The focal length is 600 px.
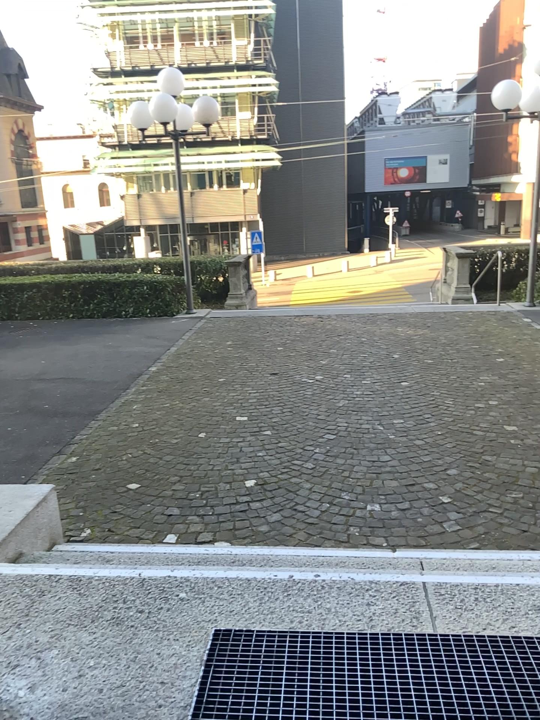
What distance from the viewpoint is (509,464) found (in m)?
4.32

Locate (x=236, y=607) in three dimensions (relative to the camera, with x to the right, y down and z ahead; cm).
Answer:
(-12, 98, 229)

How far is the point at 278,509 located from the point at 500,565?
5.30 ft

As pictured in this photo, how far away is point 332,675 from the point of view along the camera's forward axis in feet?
6.28

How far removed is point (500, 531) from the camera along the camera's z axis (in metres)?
3.42

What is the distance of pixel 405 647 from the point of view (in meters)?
2.02

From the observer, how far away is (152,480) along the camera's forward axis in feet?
14.1

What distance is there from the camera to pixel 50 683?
6.41ft

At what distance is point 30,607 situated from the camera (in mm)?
2342

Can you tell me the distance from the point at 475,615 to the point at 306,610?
0.61 meters

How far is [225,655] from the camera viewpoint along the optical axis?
202 centimetres

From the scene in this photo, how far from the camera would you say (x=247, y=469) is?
445cm

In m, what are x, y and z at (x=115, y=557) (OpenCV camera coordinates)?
(-0.70, 0.93, 2.71)

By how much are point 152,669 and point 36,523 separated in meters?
1.44

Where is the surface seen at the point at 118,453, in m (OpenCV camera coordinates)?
(-1.22, 0.81, 4.82)

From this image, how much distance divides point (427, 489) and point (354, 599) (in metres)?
1.87
